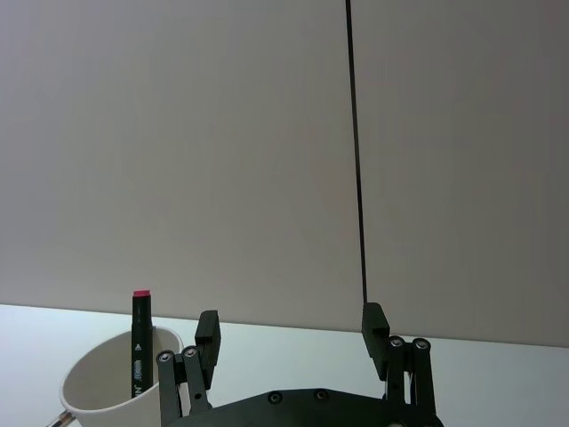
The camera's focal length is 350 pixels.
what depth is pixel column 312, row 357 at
0.407 meters
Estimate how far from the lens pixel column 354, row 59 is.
0.321 meters
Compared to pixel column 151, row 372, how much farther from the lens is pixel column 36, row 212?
0.236 meters
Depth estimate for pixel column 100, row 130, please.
0.435 meters
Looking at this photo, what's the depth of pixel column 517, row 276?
0.352 meters
